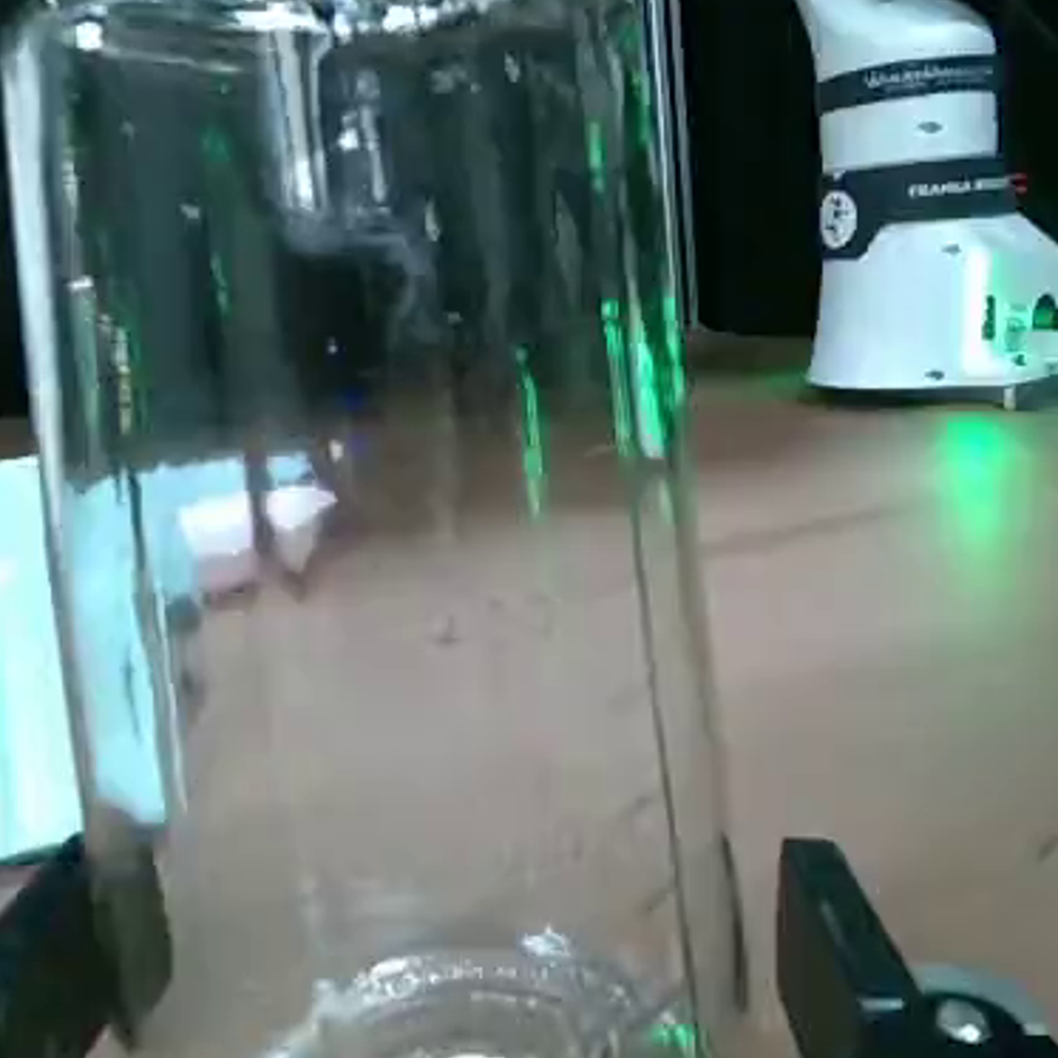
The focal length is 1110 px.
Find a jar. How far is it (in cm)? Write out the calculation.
Location: (350, 282)
Edges: (48, 512), (683, 449)
Apparent span = √((683 − 48)² + (512 − 449)²) = 638 px
True span ≈ 6.6 cm
Distance = focal length × true span ÷ apparent span = 1110 × 6.6 ÷ 638 = 11.5 cm
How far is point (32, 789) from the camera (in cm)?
24.4
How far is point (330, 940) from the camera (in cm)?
11.1
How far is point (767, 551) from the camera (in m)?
0.428
